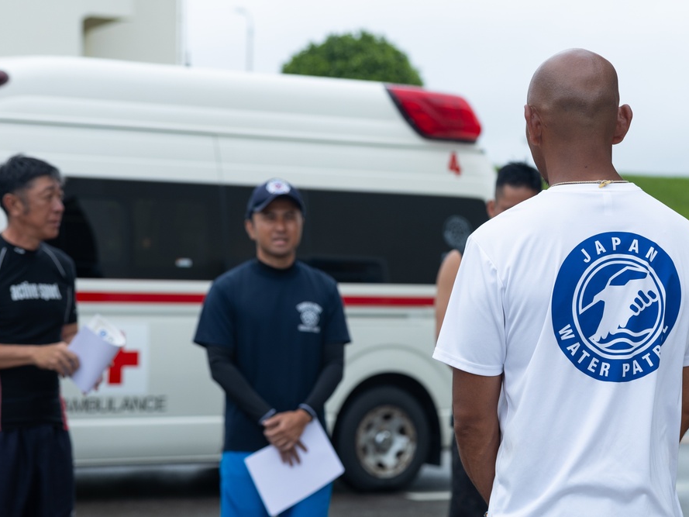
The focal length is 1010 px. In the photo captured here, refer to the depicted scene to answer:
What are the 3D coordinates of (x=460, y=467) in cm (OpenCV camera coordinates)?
(46, 83, 402)

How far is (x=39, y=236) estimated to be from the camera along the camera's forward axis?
3.80m

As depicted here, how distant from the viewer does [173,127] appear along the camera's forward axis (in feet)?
23.4

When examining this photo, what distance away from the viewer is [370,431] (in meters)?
7.64

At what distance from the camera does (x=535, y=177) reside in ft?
14.1

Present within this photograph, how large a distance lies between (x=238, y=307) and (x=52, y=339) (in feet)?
2.33

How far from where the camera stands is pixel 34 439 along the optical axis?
3658 mm

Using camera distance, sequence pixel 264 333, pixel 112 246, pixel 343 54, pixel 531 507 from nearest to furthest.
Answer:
pixel 531 507, pixel 264 333, pixel 112 246, pixel 343 54

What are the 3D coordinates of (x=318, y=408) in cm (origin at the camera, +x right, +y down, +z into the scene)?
(-10, 57, 387)

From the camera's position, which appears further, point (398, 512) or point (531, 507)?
point (398, 512)

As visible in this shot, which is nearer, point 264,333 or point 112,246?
point 264,333

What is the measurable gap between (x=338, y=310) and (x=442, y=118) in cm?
426

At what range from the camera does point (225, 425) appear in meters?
3.86

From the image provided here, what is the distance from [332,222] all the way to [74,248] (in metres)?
1.89

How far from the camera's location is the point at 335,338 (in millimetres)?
3971

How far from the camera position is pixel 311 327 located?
12.7 feet

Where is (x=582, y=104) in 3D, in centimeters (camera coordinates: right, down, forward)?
(47, -31, 201)

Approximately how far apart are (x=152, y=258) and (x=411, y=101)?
240 cm

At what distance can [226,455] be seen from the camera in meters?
3.80

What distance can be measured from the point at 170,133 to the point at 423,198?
6.62 feet

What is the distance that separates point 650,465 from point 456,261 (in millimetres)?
2201

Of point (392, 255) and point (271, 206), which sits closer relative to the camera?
point (271, 206)

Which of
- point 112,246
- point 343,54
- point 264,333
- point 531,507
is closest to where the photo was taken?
point 531,507
